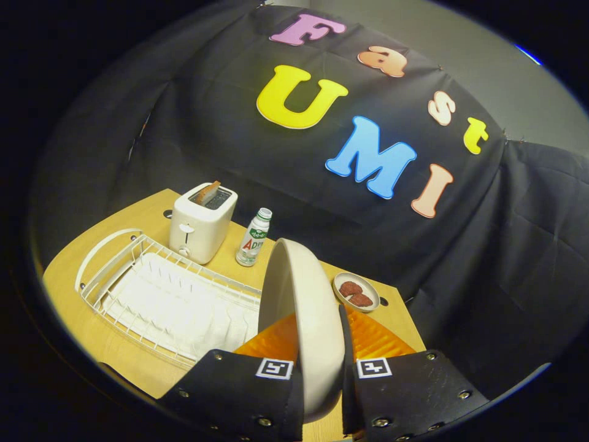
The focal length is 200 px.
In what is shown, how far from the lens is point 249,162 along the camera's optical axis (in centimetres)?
74.2

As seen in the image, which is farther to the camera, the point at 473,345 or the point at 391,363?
the point at 473,345

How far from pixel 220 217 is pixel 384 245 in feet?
2.52

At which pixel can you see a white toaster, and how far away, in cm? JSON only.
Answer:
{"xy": [201, 223], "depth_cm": 40.2}

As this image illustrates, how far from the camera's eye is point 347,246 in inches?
35.47

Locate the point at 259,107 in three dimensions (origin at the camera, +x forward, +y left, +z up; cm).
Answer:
(64.8, 15.6, 49.7)

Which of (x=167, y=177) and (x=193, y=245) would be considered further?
(x=167, y=177)

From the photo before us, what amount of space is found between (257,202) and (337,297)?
0.51 metres

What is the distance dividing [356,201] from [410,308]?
0.77m

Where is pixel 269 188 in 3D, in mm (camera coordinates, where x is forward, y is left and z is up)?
(788, 104, 149)

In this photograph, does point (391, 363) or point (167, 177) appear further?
point (167, 177)

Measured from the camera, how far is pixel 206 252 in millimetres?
460

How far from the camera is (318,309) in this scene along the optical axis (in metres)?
0.09

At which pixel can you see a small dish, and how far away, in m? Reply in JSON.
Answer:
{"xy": [356, 291], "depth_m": 0.611}

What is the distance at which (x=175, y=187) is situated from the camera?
75.4 centimetres

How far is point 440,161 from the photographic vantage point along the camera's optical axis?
746 millimetres

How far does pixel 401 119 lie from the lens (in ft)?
2.21

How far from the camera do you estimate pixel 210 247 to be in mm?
466

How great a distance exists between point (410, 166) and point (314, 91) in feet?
1.83

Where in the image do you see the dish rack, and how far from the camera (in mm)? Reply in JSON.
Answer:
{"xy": [169, 300], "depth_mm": 332}

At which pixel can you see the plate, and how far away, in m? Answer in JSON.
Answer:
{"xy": [304, 320], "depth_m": 0.085}

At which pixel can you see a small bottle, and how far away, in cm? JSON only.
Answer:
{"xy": [253, 239], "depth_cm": 50.7}

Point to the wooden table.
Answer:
(133, 368)
